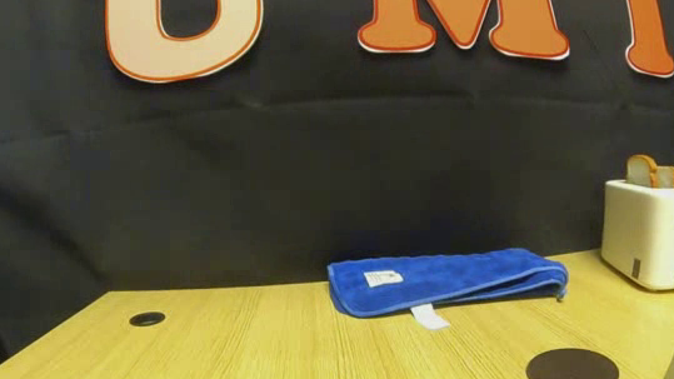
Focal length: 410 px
Where along the depth axis is pixel 365,328, counting from the camera?
(A) 464 millimeters (B) 968 millimeters
(A)
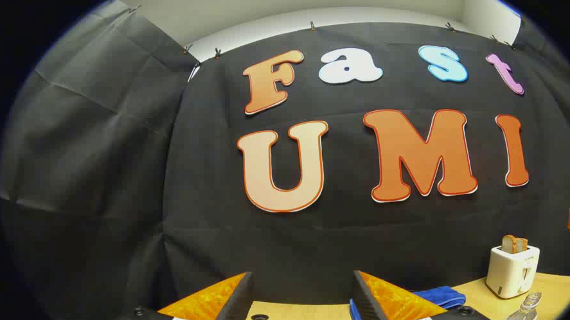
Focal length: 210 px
Where along the depth axis is pixel 225,181, counting from the camera?
(A) 148 millimeters (B) 668 millimeters (C) 244 millimeters (D) 404 millimeters
(B)
